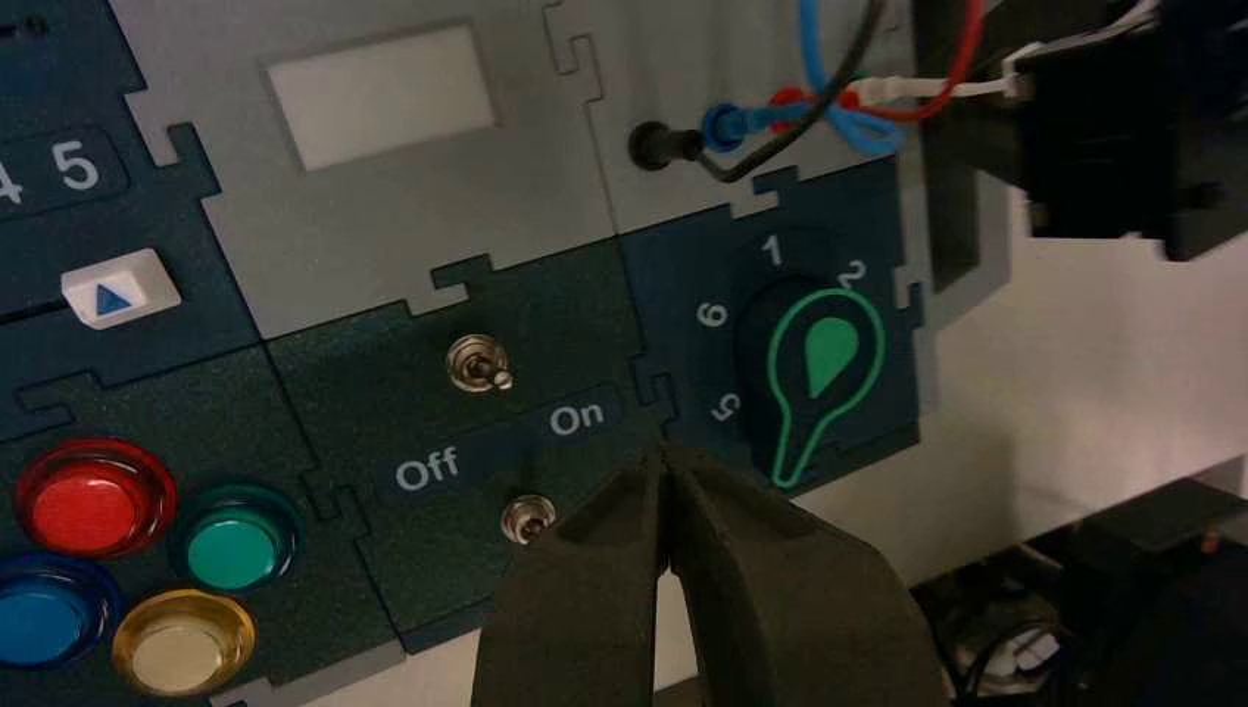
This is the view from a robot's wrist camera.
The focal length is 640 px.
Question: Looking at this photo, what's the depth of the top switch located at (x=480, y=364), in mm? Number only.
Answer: 181

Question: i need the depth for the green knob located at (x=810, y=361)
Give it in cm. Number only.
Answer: 19.3

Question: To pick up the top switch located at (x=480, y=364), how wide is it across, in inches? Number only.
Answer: 0.7

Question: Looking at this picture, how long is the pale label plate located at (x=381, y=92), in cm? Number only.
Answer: 4.9

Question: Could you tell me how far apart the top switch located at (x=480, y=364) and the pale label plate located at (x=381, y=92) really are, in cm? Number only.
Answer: 7.5

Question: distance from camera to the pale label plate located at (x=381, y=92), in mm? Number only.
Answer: 158

